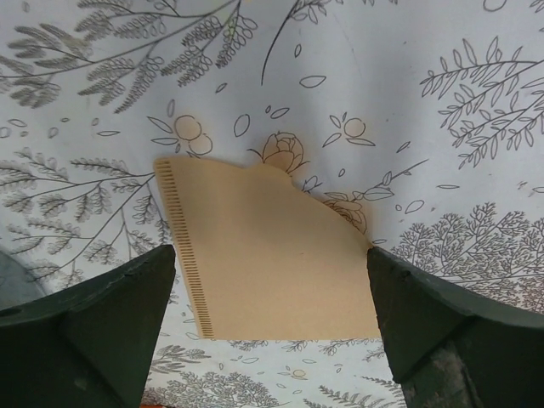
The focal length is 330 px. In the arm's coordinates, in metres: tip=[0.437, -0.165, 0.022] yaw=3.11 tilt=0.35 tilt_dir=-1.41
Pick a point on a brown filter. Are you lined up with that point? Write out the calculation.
Brown filter: at (274, 263)
Spot straight below the gripper: (270, 241)
Error right in the picture: about 0.002 m
Error up in the picture: about -0.014 m
Picture right, in the arm's axes = (cos(yaw), sin(yaw)) = (cos(3.11), sin(3.11)) = (-1.000, 0.032)
Picture up, in the arm's axes = (-sin(yaw), cos(yaw)) = (-0.032, -1.000)
Move = error right * picture right + error up * picture up = 0.002 * (-1.000, 0.032) + (-0.014) * (-0.032, -1.000) = (-0.002, 0.014) m
Target = tip + move = (0.437, -0.165) + (-0.002, 0.014) = (0.435, -0.151) m
Length of the move = sqrt((-0.002)^2 + 0.014^2) = 0.014 m
Lined up (within 0.02 m)? 0.014 < 0.02, so yes
